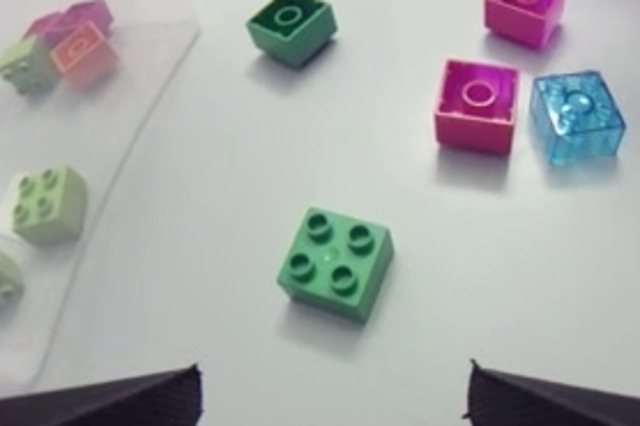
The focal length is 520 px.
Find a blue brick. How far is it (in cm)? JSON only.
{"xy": [572, 107], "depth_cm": 19.0}
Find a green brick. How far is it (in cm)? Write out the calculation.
Location: (341, 252)
Endpoints: (321, 308), (352, 216)
Apparent size = √((352 - 321)² + (308 - 216)²) = 97 px
Physical size ≈ 3.4 cm
Depth = focal length × physical size / apparent size = 520 × 3.4 / 97 = 18.2 cm
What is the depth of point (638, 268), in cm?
17.5
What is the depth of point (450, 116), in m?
0.193
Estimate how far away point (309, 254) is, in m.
0.182
